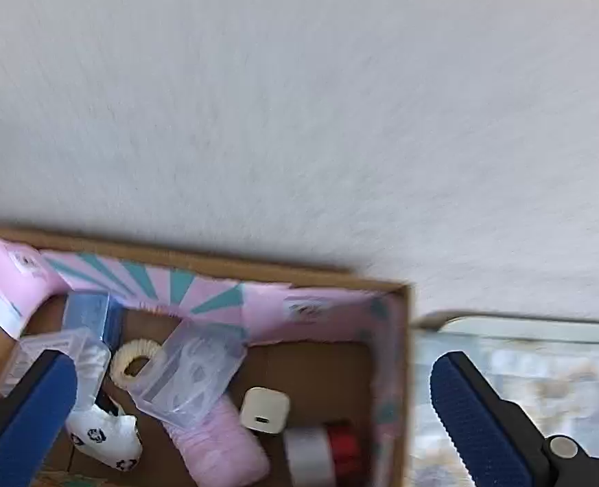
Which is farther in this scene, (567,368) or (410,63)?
(567,368)

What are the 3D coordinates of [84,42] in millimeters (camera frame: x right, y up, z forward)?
(-87, 83, 144)

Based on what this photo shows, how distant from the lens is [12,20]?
0.130 metres

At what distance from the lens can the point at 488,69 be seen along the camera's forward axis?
0.140 m

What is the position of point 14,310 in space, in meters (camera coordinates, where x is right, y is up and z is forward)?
(-0.239, -0.060, 0.296)

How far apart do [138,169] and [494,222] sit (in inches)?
7.69

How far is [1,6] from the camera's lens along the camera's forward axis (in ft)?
0.404

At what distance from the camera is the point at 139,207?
0.781ft

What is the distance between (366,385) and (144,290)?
0.578ft

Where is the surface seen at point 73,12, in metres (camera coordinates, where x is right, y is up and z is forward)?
(-0.087, 0.092, 0.132)

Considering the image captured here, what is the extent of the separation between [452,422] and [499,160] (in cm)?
12.8

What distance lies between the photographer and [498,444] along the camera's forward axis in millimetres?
73

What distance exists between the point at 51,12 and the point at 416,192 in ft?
0.618

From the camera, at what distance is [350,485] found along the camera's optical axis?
0.843 ft

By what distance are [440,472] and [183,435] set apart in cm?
18.7

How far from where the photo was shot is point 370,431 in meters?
0.273

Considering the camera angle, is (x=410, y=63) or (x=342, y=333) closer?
(x=410, y=63)

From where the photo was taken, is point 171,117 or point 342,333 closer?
point 171,117

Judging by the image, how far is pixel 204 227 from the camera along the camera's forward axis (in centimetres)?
25.0

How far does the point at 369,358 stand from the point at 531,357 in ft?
0.444

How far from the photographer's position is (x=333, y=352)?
1.017 ft
